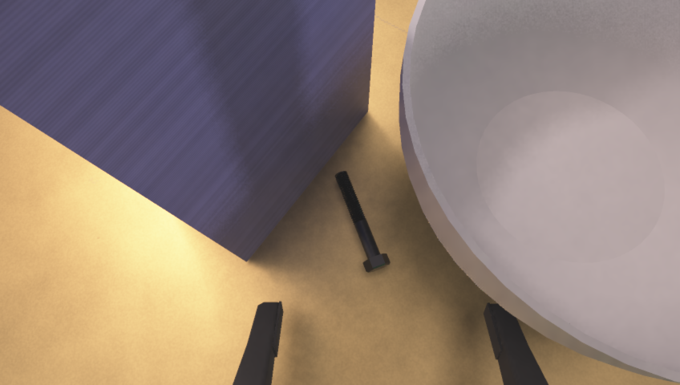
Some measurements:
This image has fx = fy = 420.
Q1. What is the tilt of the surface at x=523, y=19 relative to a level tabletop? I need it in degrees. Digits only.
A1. 56

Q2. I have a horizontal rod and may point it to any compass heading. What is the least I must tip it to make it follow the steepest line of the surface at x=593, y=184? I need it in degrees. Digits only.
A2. 0

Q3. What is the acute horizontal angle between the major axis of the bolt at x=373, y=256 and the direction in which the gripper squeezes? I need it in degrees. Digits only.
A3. 69

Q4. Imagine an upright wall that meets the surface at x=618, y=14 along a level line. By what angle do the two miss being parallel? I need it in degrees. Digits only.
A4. 34

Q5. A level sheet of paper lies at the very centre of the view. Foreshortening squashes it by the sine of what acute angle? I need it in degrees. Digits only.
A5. 72

